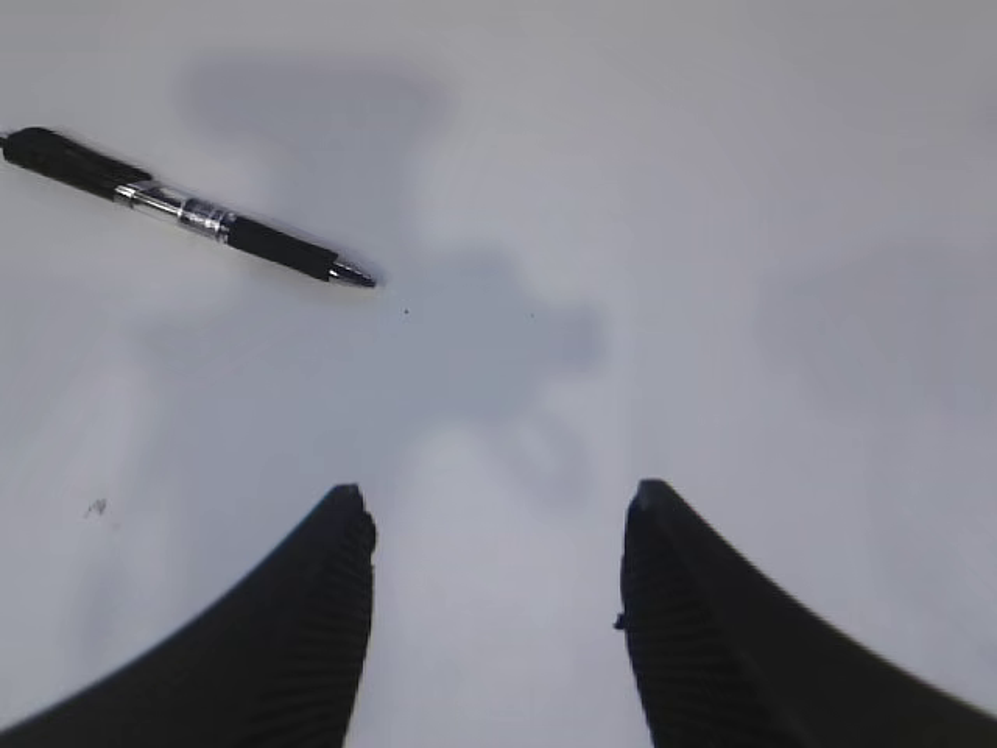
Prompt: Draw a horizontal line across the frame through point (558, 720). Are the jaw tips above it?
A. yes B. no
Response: A

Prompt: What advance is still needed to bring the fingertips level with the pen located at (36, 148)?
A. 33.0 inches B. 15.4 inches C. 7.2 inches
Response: C

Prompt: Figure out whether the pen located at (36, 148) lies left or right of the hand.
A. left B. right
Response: A

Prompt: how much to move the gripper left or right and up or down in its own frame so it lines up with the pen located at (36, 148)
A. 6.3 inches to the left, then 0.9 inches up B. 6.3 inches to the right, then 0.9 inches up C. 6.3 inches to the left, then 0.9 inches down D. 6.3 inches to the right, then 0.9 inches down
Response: A

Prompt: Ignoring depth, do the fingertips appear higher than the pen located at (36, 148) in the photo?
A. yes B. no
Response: B

